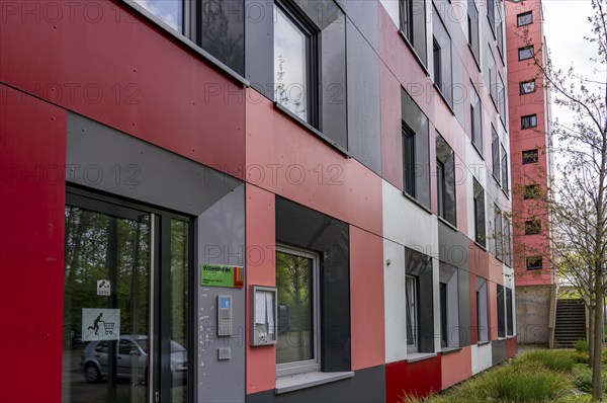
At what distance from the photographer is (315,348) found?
27.4 feet

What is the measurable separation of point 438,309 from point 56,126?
35.8ft

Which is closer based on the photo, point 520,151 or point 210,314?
point 210,314

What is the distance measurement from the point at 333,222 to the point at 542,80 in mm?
5711

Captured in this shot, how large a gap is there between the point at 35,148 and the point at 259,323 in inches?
121

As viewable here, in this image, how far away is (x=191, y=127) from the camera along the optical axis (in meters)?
5.80

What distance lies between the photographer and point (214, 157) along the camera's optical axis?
611cm

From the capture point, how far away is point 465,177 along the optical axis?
59.8 ft

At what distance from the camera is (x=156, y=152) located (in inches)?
209

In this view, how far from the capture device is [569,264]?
44.1 ft

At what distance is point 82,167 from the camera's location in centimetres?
455

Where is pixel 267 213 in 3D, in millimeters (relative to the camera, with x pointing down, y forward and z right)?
(120, 6969, -369)

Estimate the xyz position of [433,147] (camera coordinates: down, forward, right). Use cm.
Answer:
(-114, 1429, 274)

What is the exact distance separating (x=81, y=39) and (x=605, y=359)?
18437 millimetres

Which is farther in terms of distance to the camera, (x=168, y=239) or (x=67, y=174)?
(x=168, y=239)

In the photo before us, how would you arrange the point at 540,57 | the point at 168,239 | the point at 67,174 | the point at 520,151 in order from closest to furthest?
the point at 67,174
the point at 168,239
the point at 540,57
the point at 520,151

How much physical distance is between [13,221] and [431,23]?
12.6 meters

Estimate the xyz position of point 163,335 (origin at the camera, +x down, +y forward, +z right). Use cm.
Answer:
(105, 532, -110)

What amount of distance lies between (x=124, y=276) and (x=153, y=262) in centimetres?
37

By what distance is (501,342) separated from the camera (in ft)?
75.5

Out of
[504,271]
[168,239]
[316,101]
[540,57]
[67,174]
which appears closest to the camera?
[67,174]

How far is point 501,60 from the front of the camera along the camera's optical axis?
28906mm

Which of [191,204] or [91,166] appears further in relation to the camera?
[191,204]
